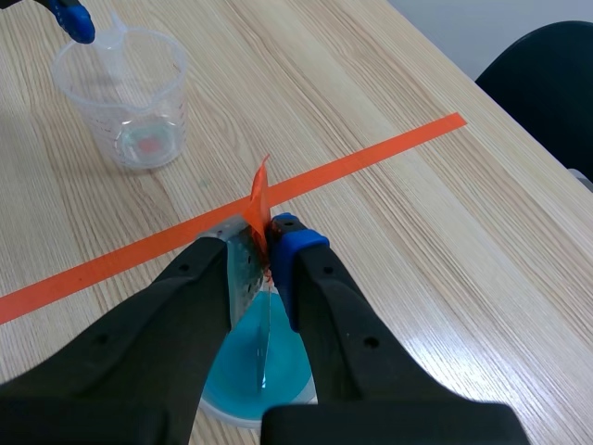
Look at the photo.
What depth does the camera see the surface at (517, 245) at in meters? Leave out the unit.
0.348
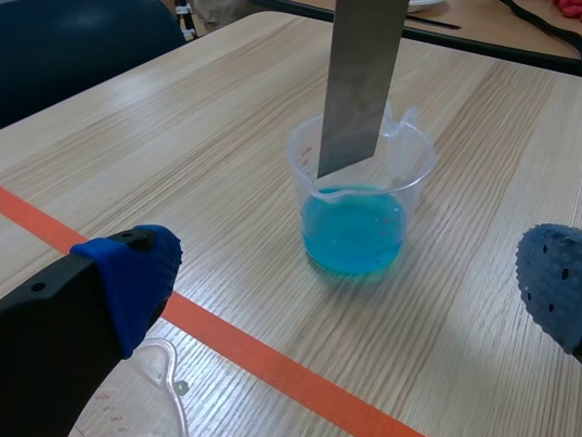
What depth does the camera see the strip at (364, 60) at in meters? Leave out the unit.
0.248
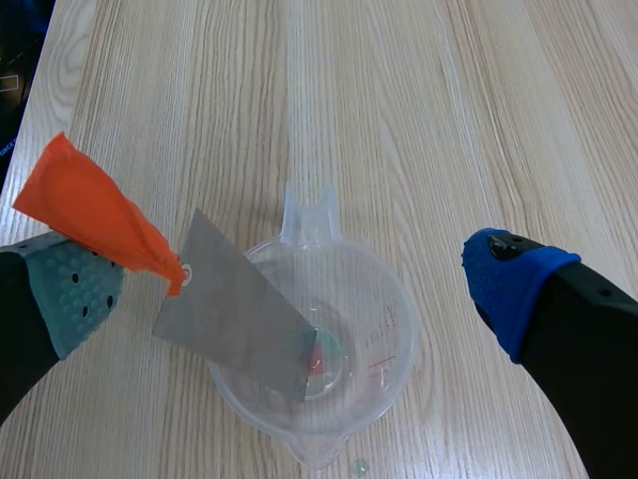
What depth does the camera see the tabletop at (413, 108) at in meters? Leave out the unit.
0.353
